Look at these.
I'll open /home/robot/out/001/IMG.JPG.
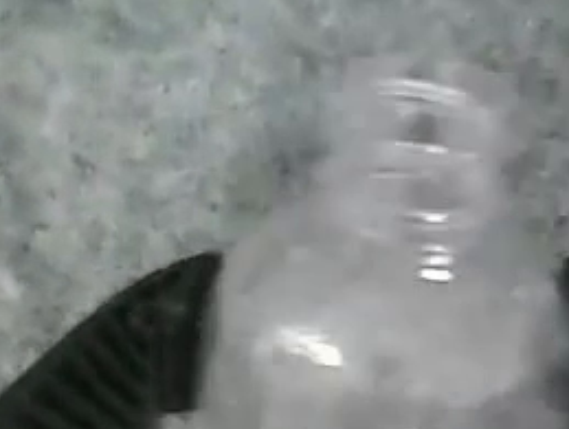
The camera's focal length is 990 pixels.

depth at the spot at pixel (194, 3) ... 5 inches.
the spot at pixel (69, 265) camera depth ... 5 inches.
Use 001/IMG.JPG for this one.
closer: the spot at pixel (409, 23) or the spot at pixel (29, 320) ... The spot at pixel (409, 23).
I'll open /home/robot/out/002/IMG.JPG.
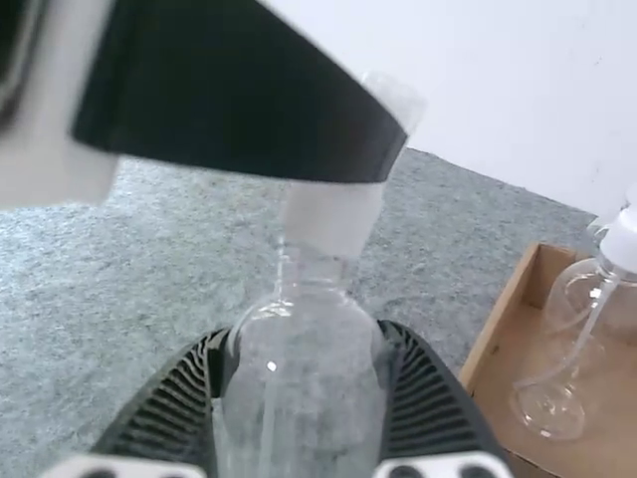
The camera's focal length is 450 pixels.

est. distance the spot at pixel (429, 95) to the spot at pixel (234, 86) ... 18 inches.
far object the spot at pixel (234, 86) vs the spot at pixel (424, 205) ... The spot at pixel (424, 205).
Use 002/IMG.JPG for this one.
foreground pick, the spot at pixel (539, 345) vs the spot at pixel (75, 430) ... The spot at pixel (75, 430).
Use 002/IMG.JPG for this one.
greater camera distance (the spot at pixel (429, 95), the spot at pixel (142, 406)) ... The spot at pixel (429, 95).
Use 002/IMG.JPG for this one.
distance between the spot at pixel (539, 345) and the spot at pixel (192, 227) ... 11 inches.
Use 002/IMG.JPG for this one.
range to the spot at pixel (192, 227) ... 15 inches.
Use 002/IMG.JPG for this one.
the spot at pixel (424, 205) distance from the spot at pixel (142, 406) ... 15 inches.
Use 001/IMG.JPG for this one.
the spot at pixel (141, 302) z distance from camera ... 5 inches.
